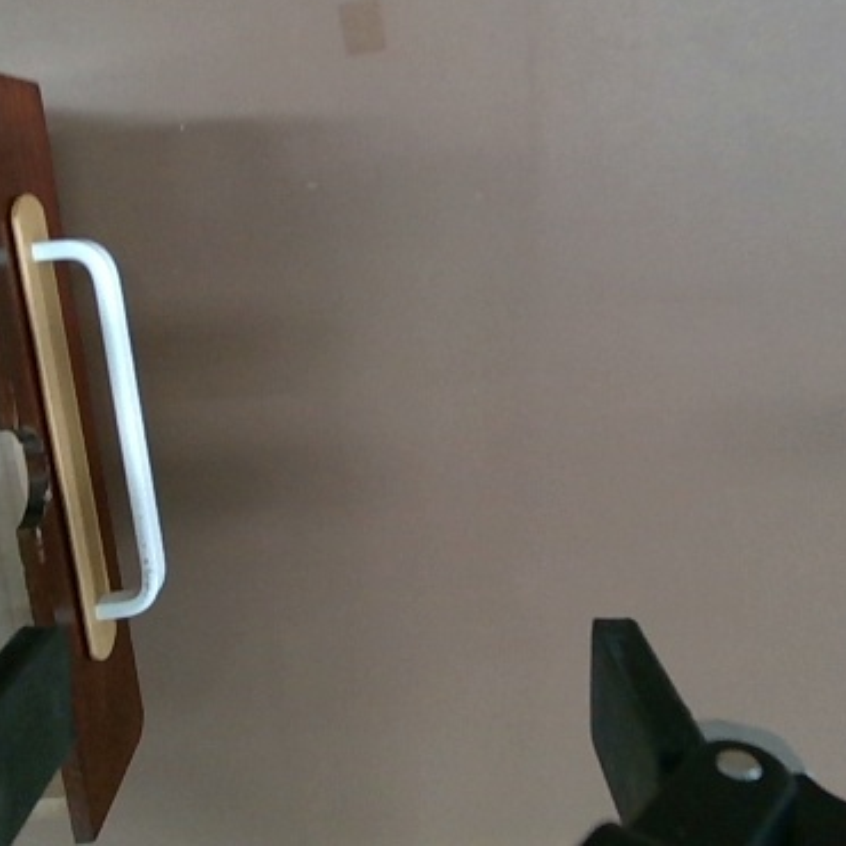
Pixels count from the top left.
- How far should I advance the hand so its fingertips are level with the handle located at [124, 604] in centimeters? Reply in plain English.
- 21.2 centimeters ahead.
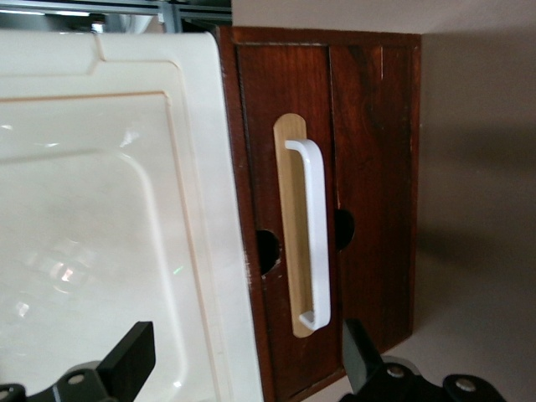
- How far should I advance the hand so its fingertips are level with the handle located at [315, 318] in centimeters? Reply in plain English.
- 11.3 centimeters ahead.
